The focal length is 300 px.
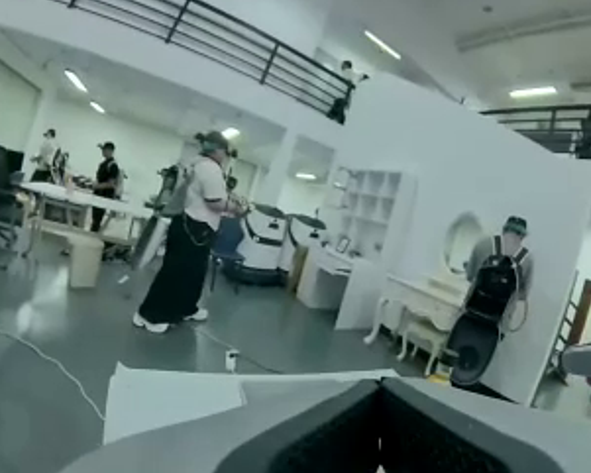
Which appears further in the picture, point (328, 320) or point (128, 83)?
point (128, 83)

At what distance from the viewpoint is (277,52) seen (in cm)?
438.0

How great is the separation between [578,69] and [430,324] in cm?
641.2

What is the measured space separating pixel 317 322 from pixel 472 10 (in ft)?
20.83

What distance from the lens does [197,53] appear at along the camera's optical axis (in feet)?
12.82

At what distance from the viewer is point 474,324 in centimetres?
162.3

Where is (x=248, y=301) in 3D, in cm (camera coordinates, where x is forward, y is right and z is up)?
(339.3, -53.8, -72.0)

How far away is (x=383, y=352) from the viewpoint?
2702 millimetres

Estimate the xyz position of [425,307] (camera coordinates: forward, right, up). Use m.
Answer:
(2.344, 1.086, -0.625)

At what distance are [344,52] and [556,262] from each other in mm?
6446

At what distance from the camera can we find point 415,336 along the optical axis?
2.51 metres

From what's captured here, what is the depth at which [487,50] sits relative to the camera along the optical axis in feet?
16.32

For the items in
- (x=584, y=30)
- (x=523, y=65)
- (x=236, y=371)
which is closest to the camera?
(x=236, y=371)

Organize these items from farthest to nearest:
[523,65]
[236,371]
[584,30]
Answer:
[523,65]
[584,30]
[236,371]

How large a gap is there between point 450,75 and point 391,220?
5.06 m

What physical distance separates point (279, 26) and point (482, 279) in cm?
486.3

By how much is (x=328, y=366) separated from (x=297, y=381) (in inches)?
80.14

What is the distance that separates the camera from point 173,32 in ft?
12.35

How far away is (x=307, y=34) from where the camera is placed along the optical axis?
4.57 m

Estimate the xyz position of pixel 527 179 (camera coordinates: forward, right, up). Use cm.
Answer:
(203.2, 197.9, 50.6)

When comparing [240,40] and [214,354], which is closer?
[214,354]

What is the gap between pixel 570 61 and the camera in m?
3.79

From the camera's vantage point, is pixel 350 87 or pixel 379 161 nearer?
pixel 379 161
